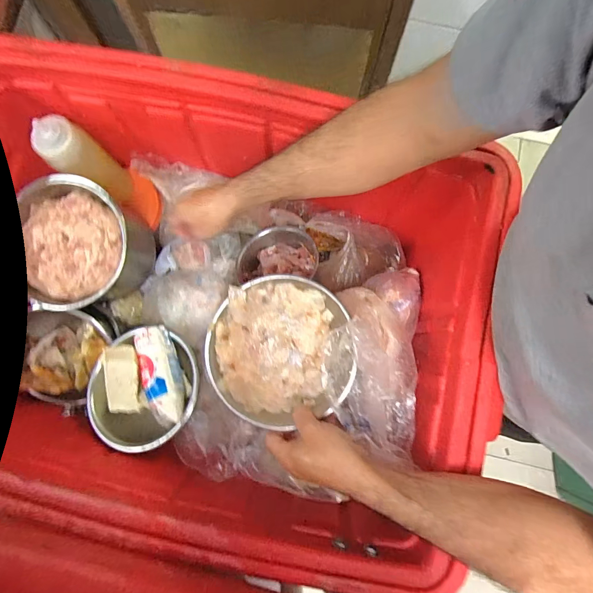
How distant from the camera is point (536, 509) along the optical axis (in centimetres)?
28.5

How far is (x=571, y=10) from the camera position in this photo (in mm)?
174

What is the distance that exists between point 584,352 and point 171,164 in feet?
1.826

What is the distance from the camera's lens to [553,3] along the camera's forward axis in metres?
0.180

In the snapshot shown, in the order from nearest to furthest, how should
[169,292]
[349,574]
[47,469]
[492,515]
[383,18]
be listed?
[492,515], [349,574], [47,469], [169,292], [383,18]

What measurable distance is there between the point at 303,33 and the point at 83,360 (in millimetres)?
965

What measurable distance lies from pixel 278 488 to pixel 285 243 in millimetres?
343

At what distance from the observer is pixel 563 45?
0.185 m

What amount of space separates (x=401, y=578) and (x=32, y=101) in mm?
688

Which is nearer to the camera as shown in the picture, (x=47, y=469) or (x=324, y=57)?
(x=47, y=469)

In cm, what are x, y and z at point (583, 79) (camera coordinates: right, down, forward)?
(15.6, -11.8, 19.3)

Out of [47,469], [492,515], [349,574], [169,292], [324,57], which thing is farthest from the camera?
[324,57]

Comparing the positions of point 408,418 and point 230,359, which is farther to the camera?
point 230,359

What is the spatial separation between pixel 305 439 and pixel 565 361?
22.9 centimetres

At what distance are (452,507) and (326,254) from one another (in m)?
0.442

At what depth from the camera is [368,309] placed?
458 millimetres

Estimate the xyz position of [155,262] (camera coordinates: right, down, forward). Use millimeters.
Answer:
(-236, -58, 595)

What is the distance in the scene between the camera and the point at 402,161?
33.4cm

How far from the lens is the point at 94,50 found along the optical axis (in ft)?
1.317

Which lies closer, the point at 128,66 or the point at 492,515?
the point at 492,515

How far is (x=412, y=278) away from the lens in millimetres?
501

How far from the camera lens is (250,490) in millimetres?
419

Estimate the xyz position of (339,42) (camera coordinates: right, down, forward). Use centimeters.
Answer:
(11.8, -69.6, 97.1)
